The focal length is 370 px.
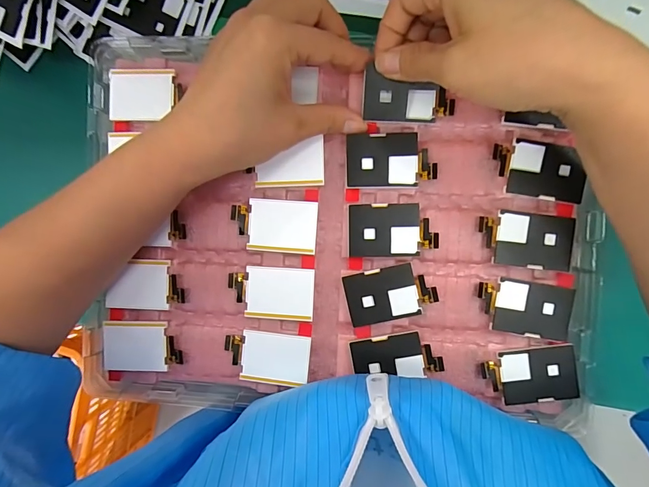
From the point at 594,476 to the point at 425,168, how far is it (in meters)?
0.19

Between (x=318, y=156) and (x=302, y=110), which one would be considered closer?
(x=302, y=110)

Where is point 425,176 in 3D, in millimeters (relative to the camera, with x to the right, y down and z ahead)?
(67, -44, 241)

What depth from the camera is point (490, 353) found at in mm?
243

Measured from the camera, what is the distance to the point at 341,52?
0.21 m

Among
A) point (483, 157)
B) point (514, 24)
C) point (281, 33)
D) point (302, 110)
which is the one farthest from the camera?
point (483, 157)

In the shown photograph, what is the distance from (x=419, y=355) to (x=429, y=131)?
0.15 m

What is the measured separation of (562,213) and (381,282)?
12.4 cm

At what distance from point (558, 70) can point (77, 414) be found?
92.3cm

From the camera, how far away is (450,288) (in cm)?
24.4

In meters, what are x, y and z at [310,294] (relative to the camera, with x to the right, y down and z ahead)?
(-0.009, 0.034, 0.245)

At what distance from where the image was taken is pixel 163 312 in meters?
0.27

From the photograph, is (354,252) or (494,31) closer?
(494,31)

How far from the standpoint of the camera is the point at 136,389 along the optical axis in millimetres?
270

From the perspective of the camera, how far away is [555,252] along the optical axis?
234mm

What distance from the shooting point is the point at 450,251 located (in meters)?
0.24

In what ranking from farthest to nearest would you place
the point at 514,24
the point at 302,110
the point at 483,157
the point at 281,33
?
the point at 483,157 → the point at 302,110 → the point at 281,33 → the point at 514,24

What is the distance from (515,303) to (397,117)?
14.2 cm

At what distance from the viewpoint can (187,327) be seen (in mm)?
260

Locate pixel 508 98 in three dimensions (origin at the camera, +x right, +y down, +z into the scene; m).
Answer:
(0.086, -0.068, 0.171)

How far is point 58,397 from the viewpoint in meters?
0.22

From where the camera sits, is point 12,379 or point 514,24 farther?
point 12,379

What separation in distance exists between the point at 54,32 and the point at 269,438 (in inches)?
15.97
